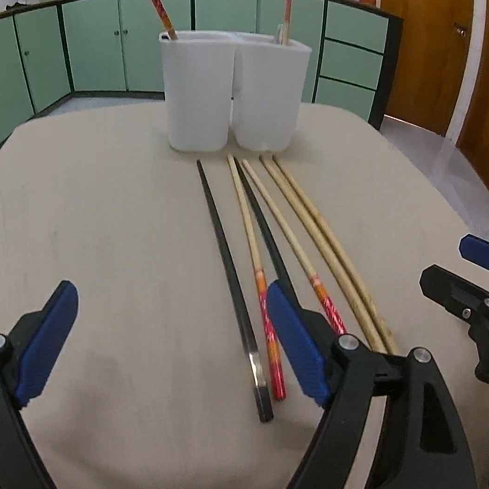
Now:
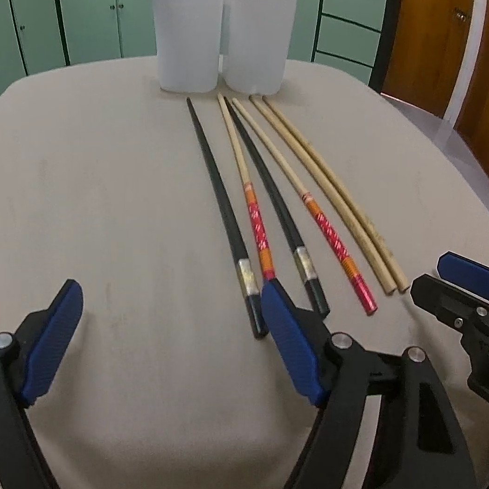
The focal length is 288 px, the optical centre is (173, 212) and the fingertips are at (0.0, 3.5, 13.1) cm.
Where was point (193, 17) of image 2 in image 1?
[204, 73]
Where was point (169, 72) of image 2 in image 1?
[179, 131]
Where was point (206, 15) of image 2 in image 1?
[216, 71]
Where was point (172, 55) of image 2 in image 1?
[183, 113]
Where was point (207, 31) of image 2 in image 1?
[218, 87]
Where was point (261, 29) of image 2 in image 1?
[274, 85]
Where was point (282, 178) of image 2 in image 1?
[292, 258]
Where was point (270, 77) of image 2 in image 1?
[280, 134]
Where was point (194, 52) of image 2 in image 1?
[205, 109]
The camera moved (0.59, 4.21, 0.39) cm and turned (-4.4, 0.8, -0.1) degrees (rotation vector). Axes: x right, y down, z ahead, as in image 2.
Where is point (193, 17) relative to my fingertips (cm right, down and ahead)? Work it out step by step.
In image 1: (204, 73)
Lens distortion: too large to triangulate
Estimated depth ≈ 22.8 cm
Right of the camera ≈ 1.9 cm
Down from the camera ≈ -18.6 cm
Offset = (right, down, depth) − fingertips = (1.9, -18.6, 22.8) − (0.0, 3.5, 13.1) = (1.9, -22.1, 9.7) cm
Between the fingers? no
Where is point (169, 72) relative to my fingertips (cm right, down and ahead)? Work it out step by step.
In image 1: (179, 131)
Lens distortion: too large to triangulate
Estimated depth ≈ 27.9 cm
Right of the camera ≈ -0.4 cm
Down from the camera ≈ -14.8 cm
Offset = (right, down, depth) − fingertips = (-0.4, -14.8, 27.9) − (0.0, 3.5, 13.1) = (-0.4, -18.3, 14.8) cm
Between the fingers? no
